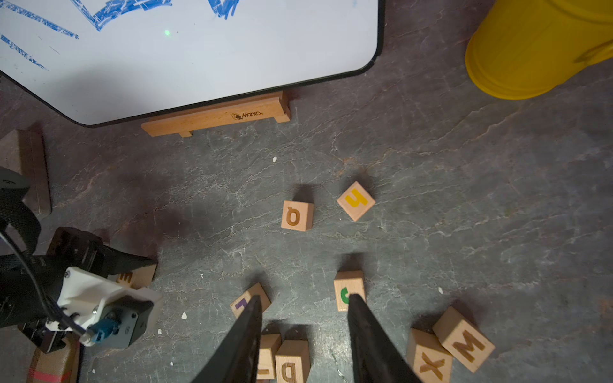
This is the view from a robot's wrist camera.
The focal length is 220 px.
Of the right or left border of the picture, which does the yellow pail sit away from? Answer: left
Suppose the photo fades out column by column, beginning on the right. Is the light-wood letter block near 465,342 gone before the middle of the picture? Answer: yes
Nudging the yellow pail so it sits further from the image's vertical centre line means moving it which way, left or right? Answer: right
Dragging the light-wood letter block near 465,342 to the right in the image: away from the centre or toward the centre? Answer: away from the centre
